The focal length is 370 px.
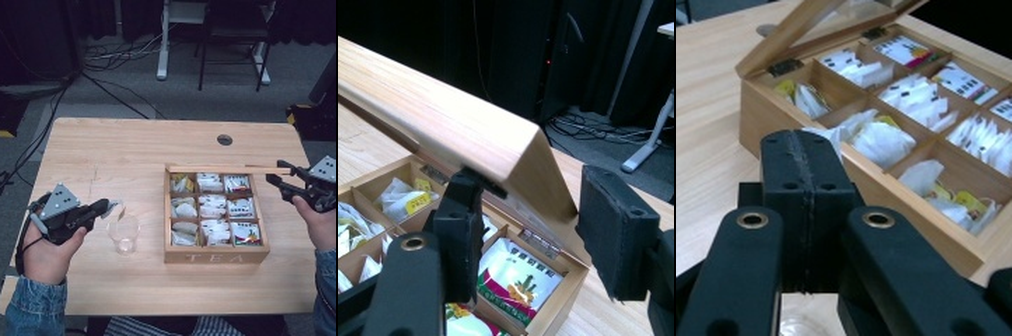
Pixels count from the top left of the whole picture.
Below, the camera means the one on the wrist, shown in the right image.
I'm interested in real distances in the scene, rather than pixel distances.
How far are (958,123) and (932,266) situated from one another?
0.271 metres

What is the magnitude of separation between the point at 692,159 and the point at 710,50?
0.216 meters

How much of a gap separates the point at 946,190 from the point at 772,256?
0.272m

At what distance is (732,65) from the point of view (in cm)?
46.4

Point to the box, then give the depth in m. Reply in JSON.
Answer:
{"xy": [763, 113], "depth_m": 0.314}

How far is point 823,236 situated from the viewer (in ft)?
0.297

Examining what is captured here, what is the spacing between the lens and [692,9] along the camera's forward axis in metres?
2.071

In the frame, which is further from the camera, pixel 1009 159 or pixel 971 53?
pixel 971 53

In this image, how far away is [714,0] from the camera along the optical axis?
220.8 cm

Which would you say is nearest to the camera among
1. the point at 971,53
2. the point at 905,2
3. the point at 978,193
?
the point at 978,193

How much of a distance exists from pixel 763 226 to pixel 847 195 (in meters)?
0.023

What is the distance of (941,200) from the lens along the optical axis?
12.06 inches

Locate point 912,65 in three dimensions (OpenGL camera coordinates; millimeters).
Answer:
(68, 106, -407)

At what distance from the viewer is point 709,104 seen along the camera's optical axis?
39.7 centimetres

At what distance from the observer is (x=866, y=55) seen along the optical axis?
0.405 metres

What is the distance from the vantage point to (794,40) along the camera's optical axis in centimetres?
27.8

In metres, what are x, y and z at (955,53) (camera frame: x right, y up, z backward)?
(0.114, 0.122, -0.427)

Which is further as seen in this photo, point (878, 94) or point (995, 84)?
point (995, 84)
